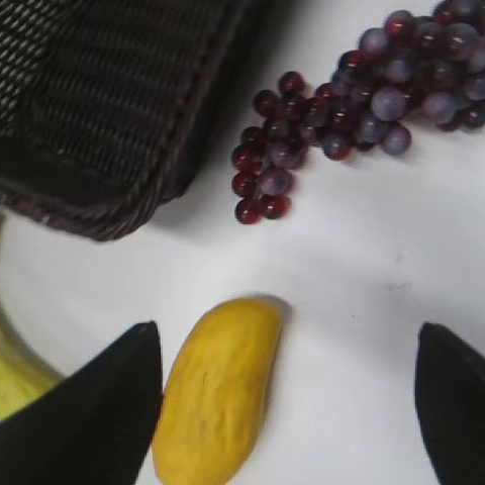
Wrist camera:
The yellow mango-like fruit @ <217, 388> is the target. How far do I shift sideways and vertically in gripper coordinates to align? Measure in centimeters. 3.9 centimetres to the left, 11.7 centimetres down
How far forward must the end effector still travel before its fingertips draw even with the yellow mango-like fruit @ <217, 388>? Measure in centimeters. approx. 13.8 centimetres
